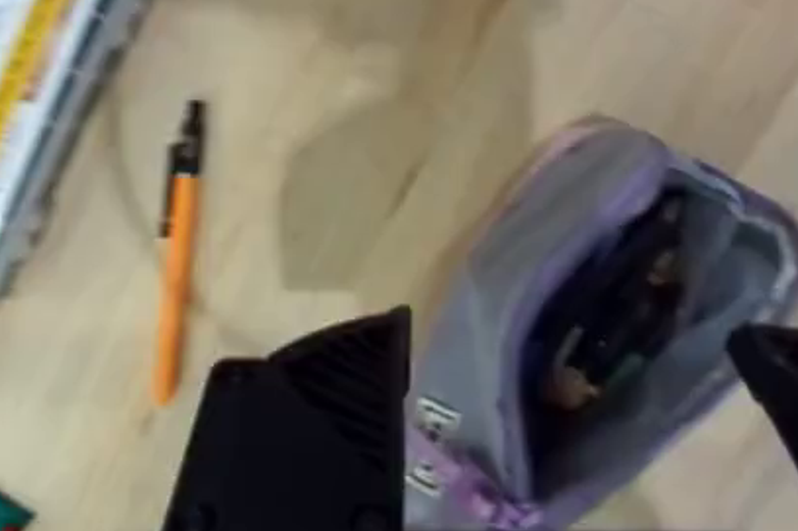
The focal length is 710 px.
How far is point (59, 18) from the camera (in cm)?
28.0
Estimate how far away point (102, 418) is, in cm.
35.5
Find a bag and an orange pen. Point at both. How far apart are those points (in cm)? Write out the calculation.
Bag: pixel (638, 253), depth ≈ 32.0 cm
Orange pen: pixel (179, 220), depth ≈ 32.7 cm
Gap across the image ≈ 20.8 cm
Depth gap = 32.7 − 32.0 = 0.7 cm
Straight-line distance = √(gap across the image² + depth gap²) = √(20.8² + 0.7²) = 20.8 cm
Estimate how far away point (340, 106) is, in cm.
32.7
